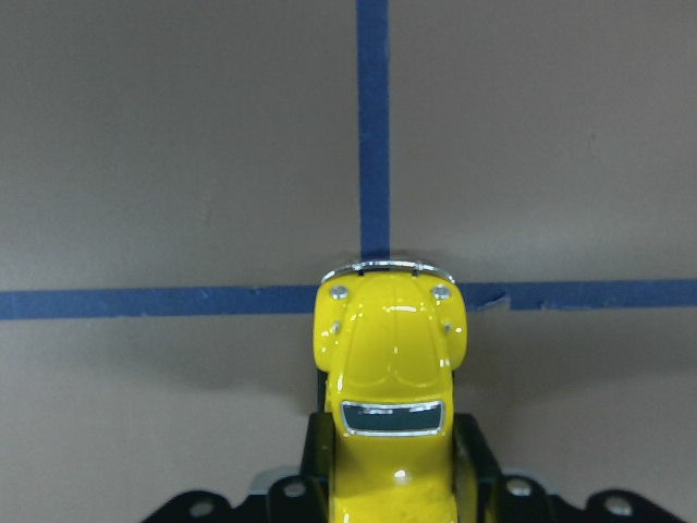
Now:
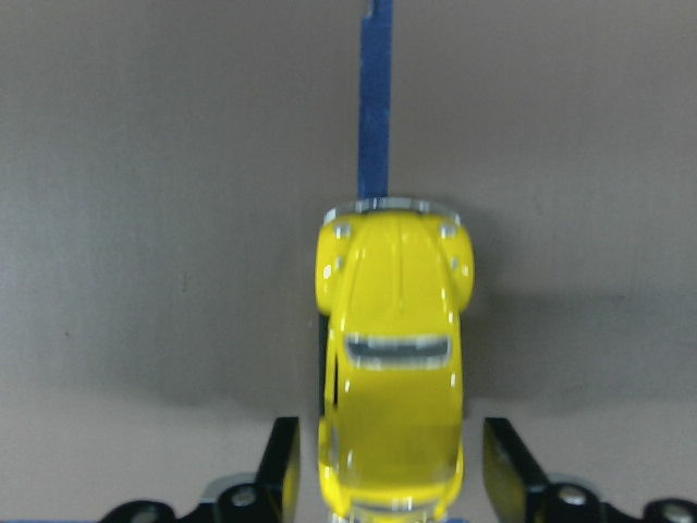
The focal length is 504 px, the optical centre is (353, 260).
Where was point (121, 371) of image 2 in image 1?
out of view
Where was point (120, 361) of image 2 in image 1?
out of view
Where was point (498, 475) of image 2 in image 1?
on the gripper
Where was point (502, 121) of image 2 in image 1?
out of view
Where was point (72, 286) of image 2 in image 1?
out of view
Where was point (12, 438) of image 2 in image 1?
out of view
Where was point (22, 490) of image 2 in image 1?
out of view
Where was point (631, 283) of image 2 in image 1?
out of view
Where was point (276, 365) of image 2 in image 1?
out of view
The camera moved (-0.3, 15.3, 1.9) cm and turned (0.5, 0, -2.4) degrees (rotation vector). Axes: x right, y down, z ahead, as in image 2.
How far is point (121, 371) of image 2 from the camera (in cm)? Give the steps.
Same point in image 1: out of view, so can't triangulate
Depth ≈ 17.2 cm
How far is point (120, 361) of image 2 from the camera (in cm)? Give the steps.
Same point in image 1: out of view, so can't triangulate
Depth ≈ 17.1 cm
